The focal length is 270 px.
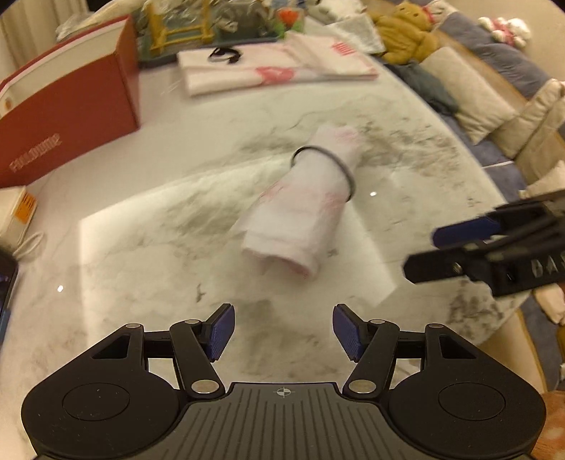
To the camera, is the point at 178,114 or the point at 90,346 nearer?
the point at 90,346

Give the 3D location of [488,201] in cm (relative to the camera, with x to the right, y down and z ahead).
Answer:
(25.3, -3.9, 25.9)

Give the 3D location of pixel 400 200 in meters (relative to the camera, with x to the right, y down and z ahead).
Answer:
(0.113, -0.030, 0.242)

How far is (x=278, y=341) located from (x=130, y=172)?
212 millimetres

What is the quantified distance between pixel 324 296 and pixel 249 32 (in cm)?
46.6

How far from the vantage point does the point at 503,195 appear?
73.3cm

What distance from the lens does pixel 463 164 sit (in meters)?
0.286

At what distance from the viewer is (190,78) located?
28.9cm

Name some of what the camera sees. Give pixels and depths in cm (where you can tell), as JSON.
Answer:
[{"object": "red box", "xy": [69, 115], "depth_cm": 19.9}, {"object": "black elastic band", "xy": [342, 167]}]

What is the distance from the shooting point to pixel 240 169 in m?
0.244

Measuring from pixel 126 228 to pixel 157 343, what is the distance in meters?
0.162

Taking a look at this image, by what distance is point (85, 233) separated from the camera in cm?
20.0

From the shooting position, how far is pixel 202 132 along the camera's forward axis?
0.880ft

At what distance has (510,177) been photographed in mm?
794

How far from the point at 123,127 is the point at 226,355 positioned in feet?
0.870

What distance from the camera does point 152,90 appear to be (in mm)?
314

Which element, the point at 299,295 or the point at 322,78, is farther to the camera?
the point at 322,78

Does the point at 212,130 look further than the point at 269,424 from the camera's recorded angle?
Yes
